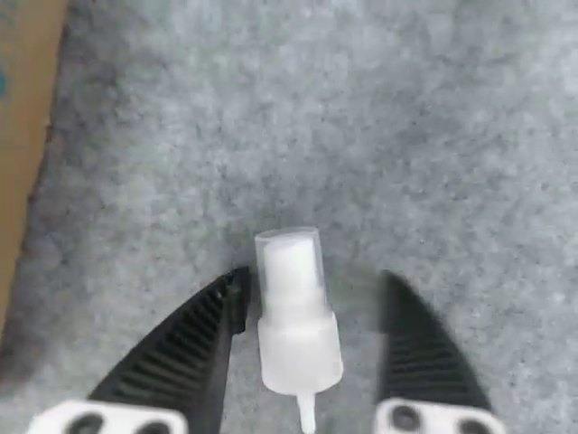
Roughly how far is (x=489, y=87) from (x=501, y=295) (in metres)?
0.065

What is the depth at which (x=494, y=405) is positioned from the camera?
5.37 inches

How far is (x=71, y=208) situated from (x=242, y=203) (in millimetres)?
46

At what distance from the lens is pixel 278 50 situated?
0.370 ft

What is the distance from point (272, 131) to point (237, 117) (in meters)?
0.010

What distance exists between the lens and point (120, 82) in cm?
10.9

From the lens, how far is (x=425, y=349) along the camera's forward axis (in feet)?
0.314

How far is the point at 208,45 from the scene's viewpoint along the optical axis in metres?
0.110

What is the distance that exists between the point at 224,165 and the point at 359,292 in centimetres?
5.6

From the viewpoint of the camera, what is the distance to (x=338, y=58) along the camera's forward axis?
115mm

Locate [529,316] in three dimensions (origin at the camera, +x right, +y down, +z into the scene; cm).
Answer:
(7.6, 3.2, 13.3)

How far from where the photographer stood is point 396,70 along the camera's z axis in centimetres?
11.7

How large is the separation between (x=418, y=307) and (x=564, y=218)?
6.0 cm

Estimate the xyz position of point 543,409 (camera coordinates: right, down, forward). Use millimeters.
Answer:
(84, 65, 139)

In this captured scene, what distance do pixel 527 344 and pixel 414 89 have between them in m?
0.090

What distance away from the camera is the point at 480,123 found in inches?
4.82

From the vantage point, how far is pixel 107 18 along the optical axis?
106 millimetres

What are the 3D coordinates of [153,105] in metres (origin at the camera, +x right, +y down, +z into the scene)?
(-0.039, -0.030, 0.111)
